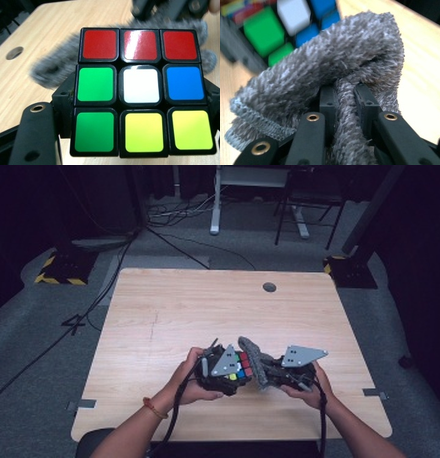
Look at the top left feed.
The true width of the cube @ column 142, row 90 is 0.02 m.
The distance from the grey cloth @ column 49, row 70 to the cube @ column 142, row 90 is 0.08 m.
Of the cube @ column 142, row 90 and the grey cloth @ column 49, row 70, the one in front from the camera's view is the cube.
